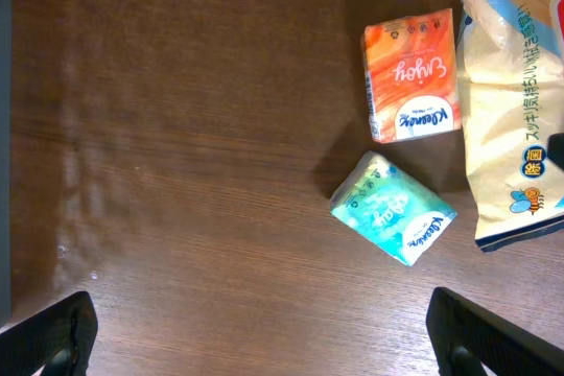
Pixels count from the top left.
[request] Determine whether the gripper is lined up with the orange packet near (410, 51) to a tolerance of 50 millimeters. (yes/no)
[reply] No
[request] Report the distance the teal packet near (382, 204) lies ahead of the fingertips along the gripper's heading. Reply in plain English.
[reply] Approximately 136 millimeters.
[request] I need to line up with the teal packet near (382, 204). How far sideways? Reply in plain English.
[reply] Just about 82 millimeters right.
